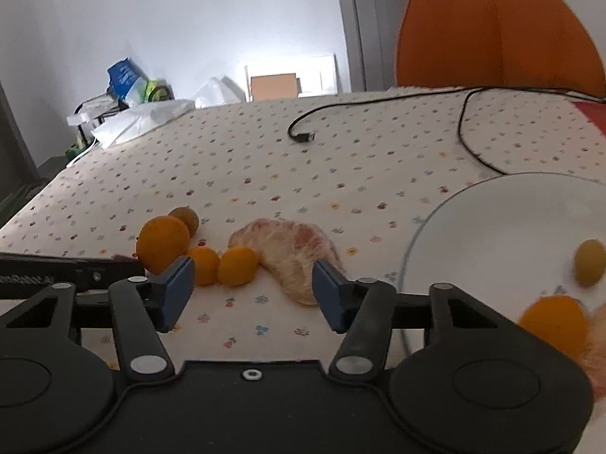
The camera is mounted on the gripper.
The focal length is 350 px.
Q: Could you tell me the width of the orange fruit @ (238, 265)? Tell me briefly.
A: It measures about 0.024 m.
